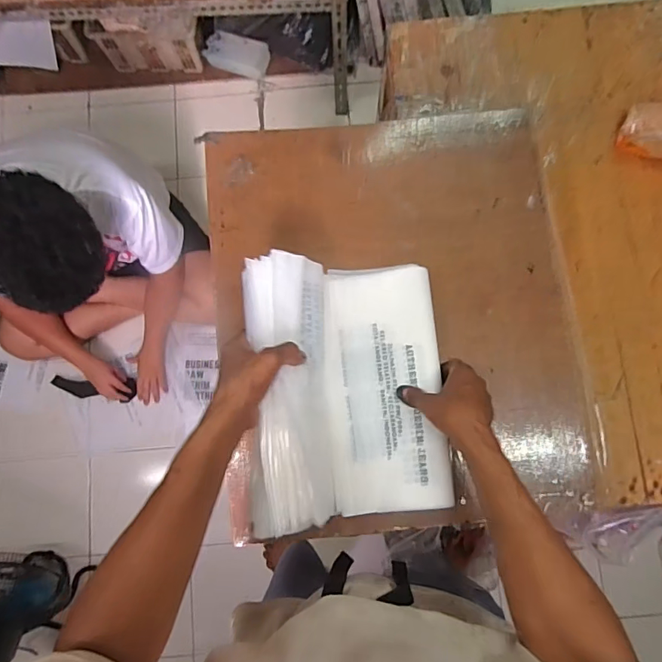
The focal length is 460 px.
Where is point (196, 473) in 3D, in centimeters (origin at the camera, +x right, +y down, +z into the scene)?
(-12.1, 13.2, 40.7)

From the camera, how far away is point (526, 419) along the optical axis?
586 mm

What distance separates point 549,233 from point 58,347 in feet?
4.174

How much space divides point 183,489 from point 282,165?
482mm

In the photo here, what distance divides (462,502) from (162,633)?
0.368 m

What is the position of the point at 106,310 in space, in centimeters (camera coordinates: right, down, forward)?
(-64.5, -4.6, 136.0)

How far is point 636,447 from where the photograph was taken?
0.578 m

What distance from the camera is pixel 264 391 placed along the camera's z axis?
0.467m

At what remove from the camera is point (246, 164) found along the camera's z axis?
0.698 metres

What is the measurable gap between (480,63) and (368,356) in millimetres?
488

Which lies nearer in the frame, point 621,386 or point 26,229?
point 621,386

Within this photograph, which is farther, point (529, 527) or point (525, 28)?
point (525, 28)

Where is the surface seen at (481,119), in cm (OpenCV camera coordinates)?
(21.9, -29.8, 70.9)

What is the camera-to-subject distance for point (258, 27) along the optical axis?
1588 mm

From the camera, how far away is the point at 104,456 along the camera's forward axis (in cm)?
132.7

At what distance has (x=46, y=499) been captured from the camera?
128.7 cm

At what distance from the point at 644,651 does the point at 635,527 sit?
90.4 cm

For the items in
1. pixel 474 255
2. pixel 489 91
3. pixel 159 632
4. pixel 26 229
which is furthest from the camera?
pixel 26 229

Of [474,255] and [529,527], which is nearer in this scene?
[529,527]

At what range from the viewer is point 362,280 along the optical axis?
2.007 ft

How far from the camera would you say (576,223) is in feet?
2.176

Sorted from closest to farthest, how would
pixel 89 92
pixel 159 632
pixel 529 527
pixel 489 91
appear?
pixel 159 632, pixel 529 527, pixel 489 91, pixel 89 92

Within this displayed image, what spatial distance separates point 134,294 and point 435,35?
102.8 cm
